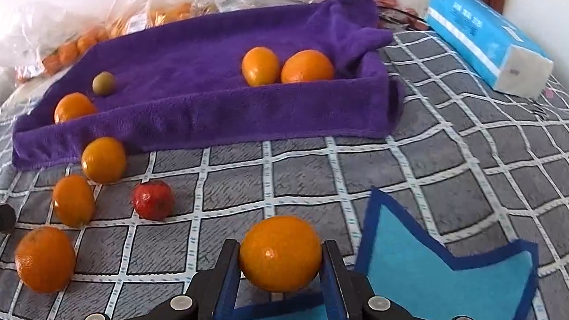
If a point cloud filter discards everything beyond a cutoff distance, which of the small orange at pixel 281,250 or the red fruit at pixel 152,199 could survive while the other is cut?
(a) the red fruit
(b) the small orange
b
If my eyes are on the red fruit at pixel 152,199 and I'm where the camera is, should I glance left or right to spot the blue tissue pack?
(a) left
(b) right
b
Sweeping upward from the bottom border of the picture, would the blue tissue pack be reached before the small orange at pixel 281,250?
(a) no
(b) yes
a
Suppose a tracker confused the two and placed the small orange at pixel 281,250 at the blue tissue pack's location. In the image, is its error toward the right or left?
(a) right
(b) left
a
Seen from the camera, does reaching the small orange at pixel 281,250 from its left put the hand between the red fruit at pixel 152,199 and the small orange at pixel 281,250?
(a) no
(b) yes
b
